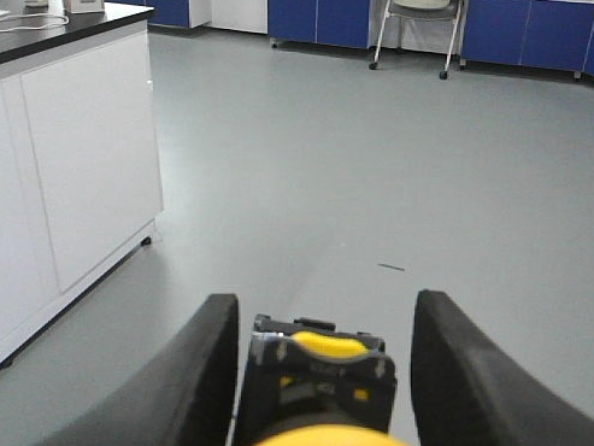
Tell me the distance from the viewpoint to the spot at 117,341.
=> 1.66 metres
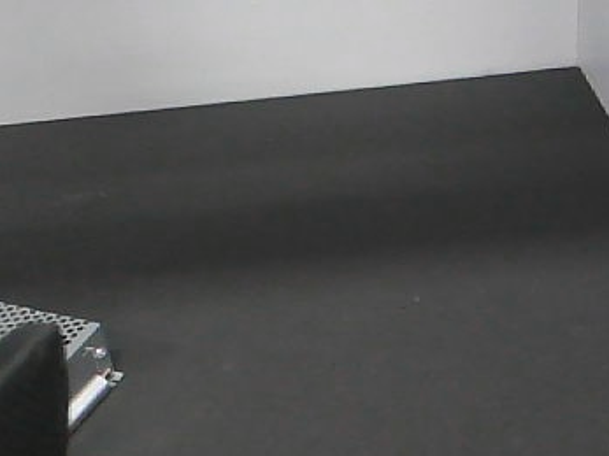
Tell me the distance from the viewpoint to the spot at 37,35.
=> 0.85 metres
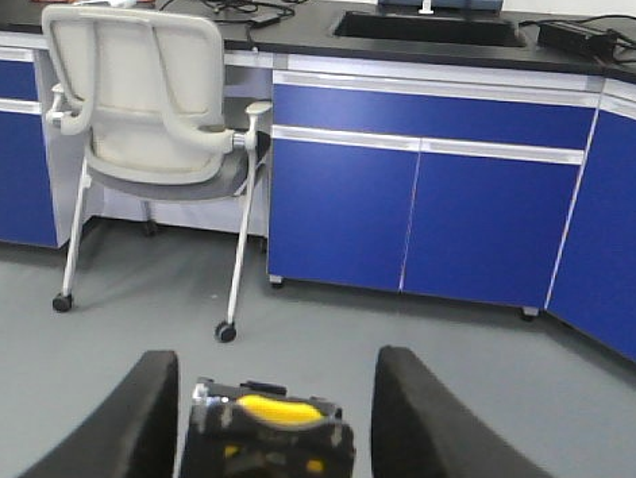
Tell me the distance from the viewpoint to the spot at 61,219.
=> 2.07 metres
